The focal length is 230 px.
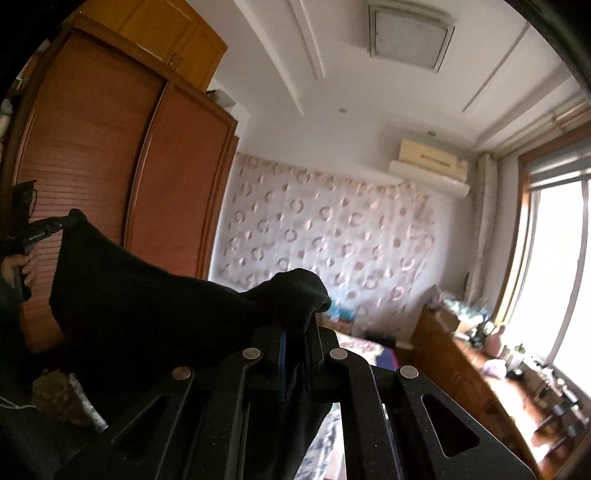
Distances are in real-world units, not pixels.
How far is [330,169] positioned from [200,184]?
58.31 inches

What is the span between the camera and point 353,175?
2.282 metres

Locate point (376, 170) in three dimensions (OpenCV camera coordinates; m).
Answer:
(0.792, -0.855, 2.217)

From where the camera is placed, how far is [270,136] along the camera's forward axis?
2448 mm

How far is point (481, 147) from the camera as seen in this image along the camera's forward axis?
57.86 inches

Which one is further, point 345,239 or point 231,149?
point 345,239

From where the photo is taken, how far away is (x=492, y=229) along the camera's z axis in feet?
5.385

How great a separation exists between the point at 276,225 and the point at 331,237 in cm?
60.6

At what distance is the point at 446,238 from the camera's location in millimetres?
2090

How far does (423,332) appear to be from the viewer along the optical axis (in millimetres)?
1972

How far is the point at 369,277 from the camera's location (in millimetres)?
2334

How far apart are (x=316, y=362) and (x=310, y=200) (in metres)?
2.415

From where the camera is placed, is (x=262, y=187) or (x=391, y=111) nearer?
(x=391, y=111)

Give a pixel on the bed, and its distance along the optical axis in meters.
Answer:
(355, 343), 1.683 meters

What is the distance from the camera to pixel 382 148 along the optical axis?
7.142ft

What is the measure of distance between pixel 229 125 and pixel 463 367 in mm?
2214

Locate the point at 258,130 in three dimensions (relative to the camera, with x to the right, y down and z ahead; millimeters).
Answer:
(-488, -1448, 2476)
